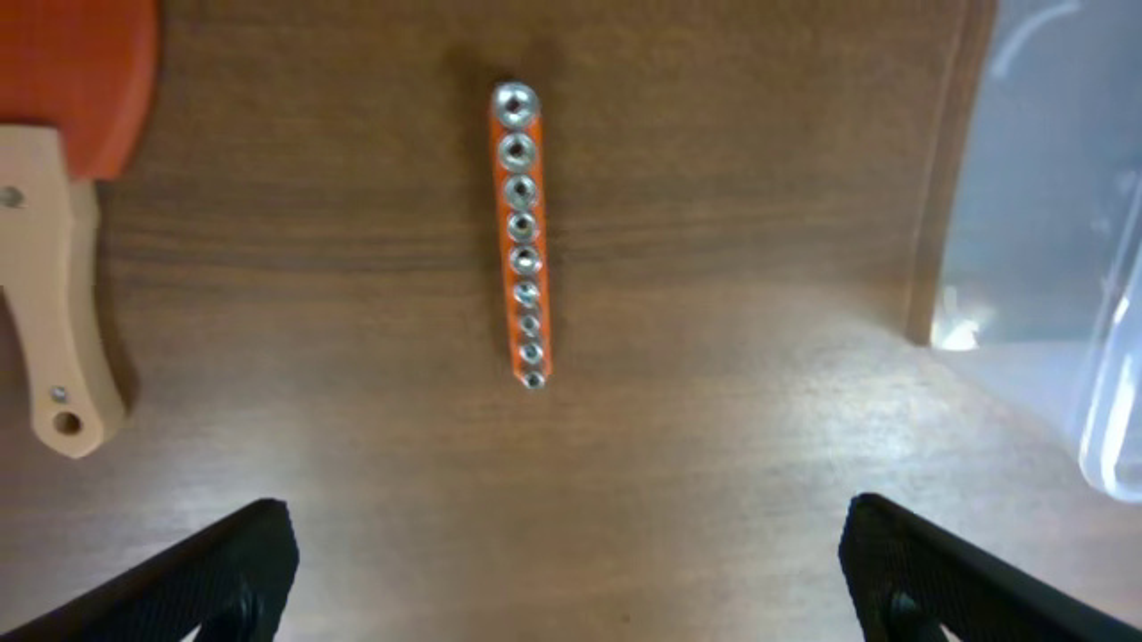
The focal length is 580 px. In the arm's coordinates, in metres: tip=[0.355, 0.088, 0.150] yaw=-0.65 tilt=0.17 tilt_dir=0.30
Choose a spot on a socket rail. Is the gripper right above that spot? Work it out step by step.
Socket rail: at (520, 232)
Where the gripper would land: (533, 295)
Error right in the picture ≈ -0.005 m
Error up in the picture ≈ 0.025 m
Picture right, in the arm's axes = (cos(yaw), sin(yaw)) = (cos(-0.65), sin(-0.65)) = (0.796, -0.605)
Picture up, in the arm's axes = (-sin(yaw), cos(yaw)) = (0.605, 0.796)
Move = error right × picture right + error up × picture up = -0.005 × (0.796, -0.605) + 0.025 × (0.605, 0.796) = (0.011, 0.023) m
New position = tip + move = (0.355, 0.088) + (0.011, 0.023) = (0.366, 0.111) m
Length of the move = √(0.011² + 0.023²) = 0.025 m
Lined up (within 0.02 m)? 0.025 ≥ 0.02, so no
